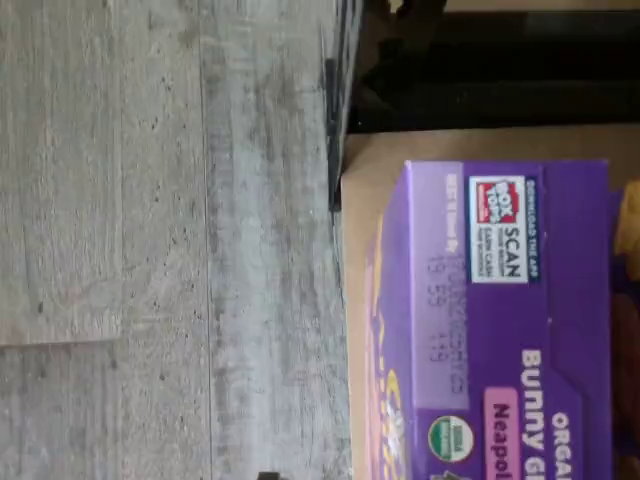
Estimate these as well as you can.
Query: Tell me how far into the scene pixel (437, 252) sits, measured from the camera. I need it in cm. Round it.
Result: 14 centimetres
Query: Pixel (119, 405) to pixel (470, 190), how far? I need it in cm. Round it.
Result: 33 centimetres
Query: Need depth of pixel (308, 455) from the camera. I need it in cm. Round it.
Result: 40 centimetres
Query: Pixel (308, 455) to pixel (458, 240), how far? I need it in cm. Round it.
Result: 29 centimetres
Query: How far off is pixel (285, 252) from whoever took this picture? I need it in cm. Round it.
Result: 41 centimetres
